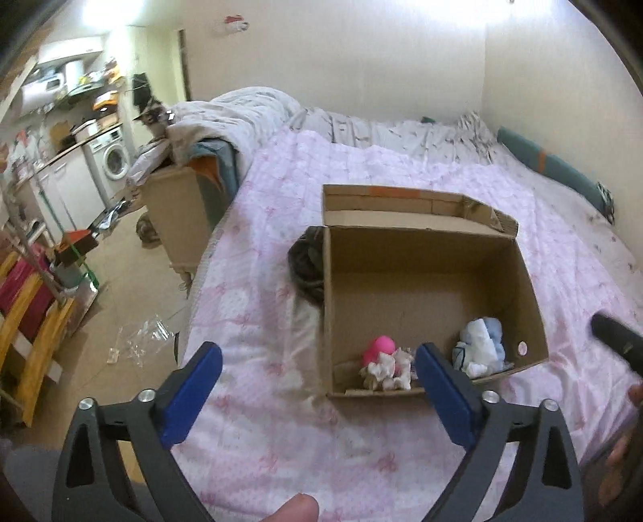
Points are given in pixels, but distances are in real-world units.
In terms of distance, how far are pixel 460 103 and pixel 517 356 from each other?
183.2 centimetres

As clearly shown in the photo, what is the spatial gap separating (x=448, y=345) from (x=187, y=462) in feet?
1.238

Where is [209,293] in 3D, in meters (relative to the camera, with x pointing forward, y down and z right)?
(0.397, 0.034, -0.189)

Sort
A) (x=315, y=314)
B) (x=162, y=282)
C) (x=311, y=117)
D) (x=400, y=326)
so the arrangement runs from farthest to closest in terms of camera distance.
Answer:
(x=162, y=282), (x=311, y=117), (x=315, y=314), (x=400, y=326)

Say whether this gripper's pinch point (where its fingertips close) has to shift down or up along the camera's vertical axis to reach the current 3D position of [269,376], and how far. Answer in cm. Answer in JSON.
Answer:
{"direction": "down", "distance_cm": 9.2}

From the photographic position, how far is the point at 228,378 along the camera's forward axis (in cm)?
27.9

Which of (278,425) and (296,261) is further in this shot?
(296,261)

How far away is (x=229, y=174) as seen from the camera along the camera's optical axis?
0.490 meters

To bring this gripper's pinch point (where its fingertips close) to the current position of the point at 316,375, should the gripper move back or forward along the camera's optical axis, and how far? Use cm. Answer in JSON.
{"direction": "forward", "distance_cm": 16.2}

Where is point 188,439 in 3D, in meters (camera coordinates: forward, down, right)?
(0.220, 0.201, -0.158)

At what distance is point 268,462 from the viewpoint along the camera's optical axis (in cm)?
20.9

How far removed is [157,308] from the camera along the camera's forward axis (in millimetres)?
993

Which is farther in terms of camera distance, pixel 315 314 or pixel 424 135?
pixel 424 135

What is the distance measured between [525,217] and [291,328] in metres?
0.751

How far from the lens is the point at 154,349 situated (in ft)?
2.747

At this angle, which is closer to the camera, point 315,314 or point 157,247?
point 315,314

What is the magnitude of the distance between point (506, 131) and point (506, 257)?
1448mm

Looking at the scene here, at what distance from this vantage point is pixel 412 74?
1178 millimetres

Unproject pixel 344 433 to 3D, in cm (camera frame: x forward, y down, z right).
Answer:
(23.2, 17.7, 2.8)

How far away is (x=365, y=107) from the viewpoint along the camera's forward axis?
138.6 centimetres

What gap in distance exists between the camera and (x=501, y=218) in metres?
0.318

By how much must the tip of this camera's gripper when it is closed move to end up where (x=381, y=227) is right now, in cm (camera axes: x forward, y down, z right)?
(15.0, -8.9, 7.3)

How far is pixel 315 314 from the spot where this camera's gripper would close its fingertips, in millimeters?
234

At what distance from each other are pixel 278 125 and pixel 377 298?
80.0 centimetres

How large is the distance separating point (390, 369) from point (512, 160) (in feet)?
4.801

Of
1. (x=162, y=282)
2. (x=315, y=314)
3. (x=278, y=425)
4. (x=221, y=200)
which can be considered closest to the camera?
(x=278, y=425)

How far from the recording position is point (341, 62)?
1.162 metres
